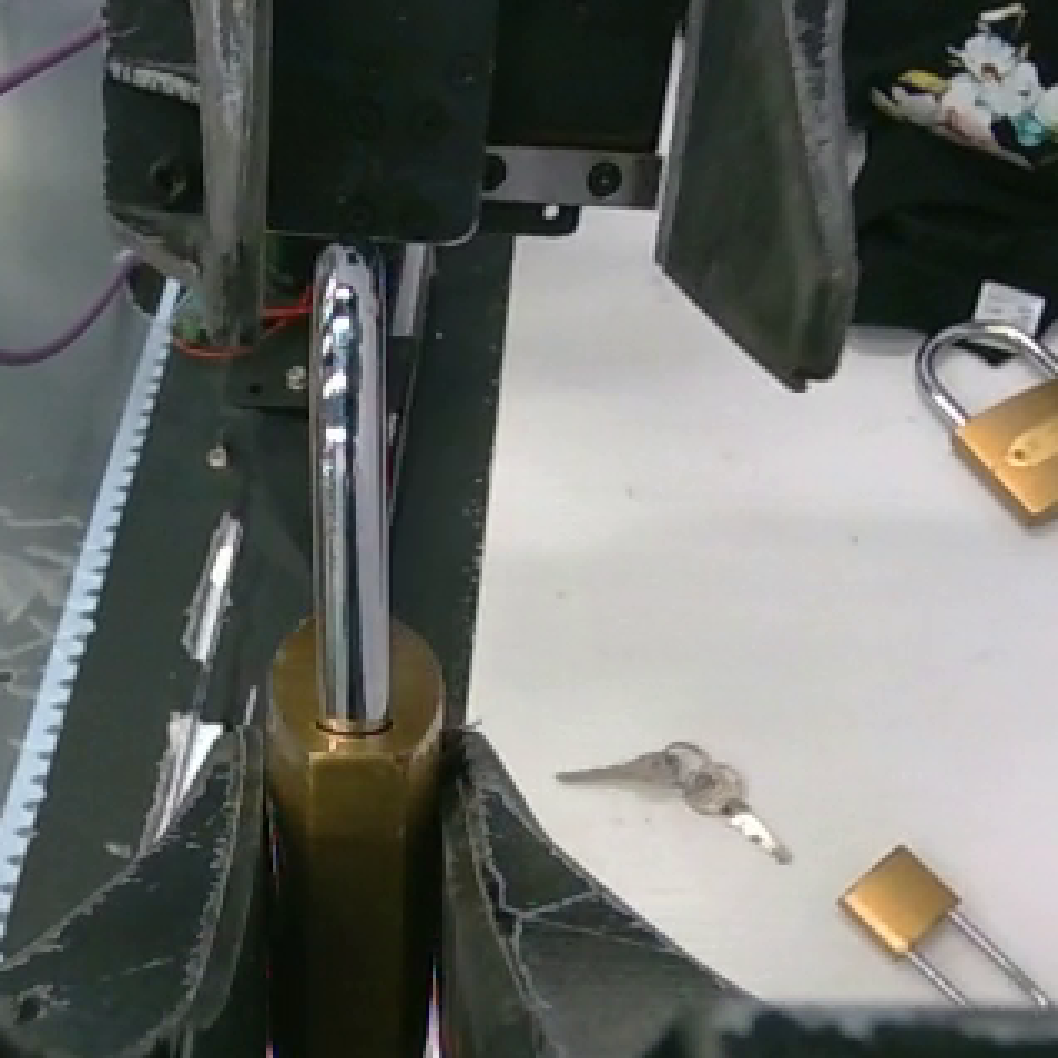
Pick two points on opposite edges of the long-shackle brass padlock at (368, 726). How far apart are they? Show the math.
Actual size ~ 1.5 cm
Opposite edges: (271, 724), (441, 729)
Size in pixels = sqrt((441 - 271)**2 + (729 - 724)**2) = 170 px
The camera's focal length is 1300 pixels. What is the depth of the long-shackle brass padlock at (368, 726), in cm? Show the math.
Depth = focal length * actual size / size in pixels = 1300 * 1.5 / 170 = 11.5 cm
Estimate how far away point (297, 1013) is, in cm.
11.5
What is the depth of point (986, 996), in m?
0.42
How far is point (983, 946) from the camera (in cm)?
42.2
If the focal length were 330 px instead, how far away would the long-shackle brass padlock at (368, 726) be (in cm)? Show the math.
Depth = focal length * actual size / size in pixels = 330 * 1.5 / 170 = 2.9 cm
